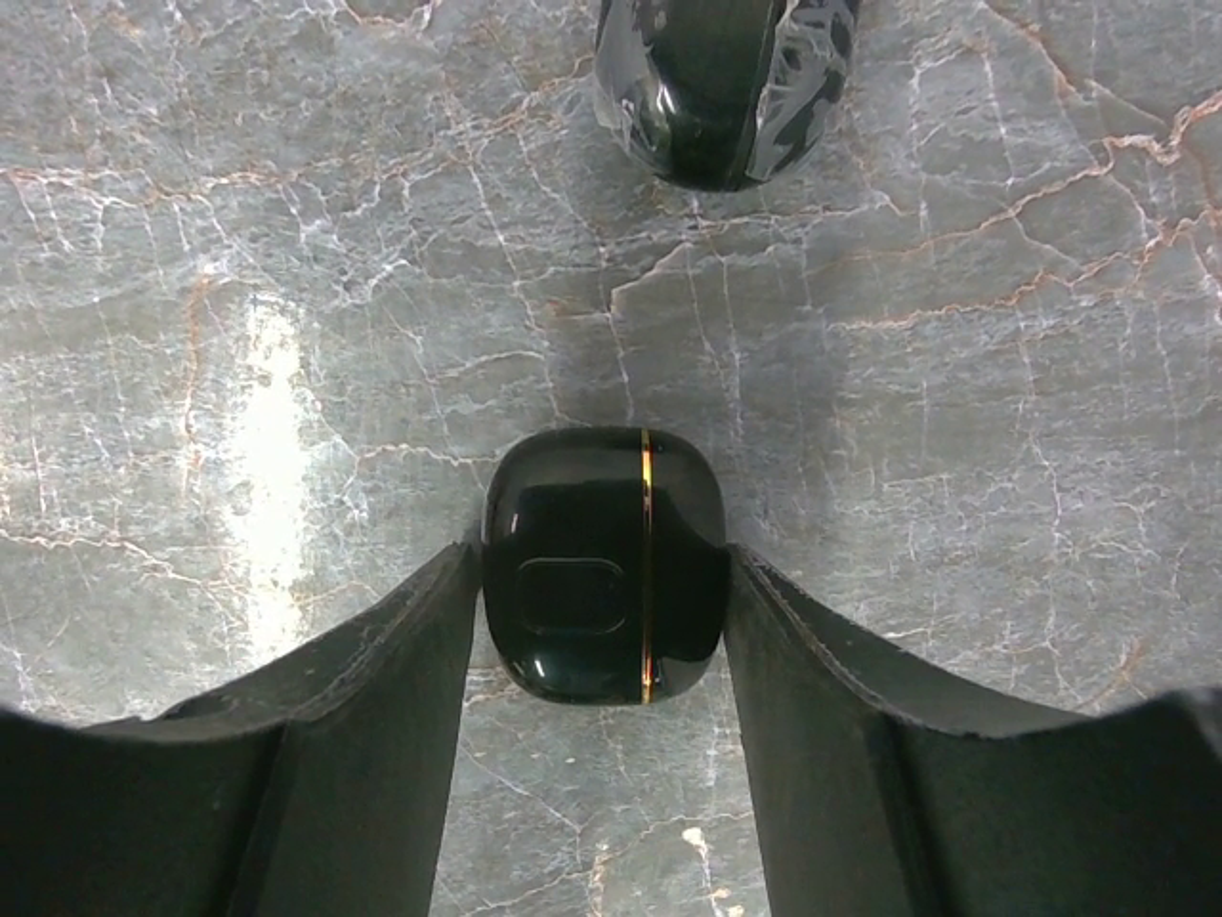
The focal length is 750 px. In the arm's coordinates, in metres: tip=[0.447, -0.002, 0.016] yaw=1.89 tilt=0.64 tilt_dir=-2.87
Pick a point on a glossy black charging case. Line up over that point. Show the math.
Glossy black charging case: at (602, 568)
Spot straight below the gripper: (597, 564)
Offset right in the image ≈ 0.000 m
Offset up in the image ≈ 0.006 m
Image right, in the arm's axes = (cos(yaw), sin(yaw)) = (cos(1.89), sin(1.89)) = (-0.314, 0.949)
Image up, in the arm's axes = (-sin(yaw), cos(yaw)) = (-0.949, -0.314)
Move = offset right · image right + offset up · image up = 0.000 · (-0.314, 0.949) + 0.006 · (-0.949, -0.314) = (-0.006, -0.002) m
Target = tip + move = (0.447, -0.002) + (-0.006, -0.002) = (0.441, -0.004) m
Distance to move = √((-0.006)² + (-0.002)²) = 0.006 m
Already lined up (within 0.02 m)? 0.006 < 0.02, so yes
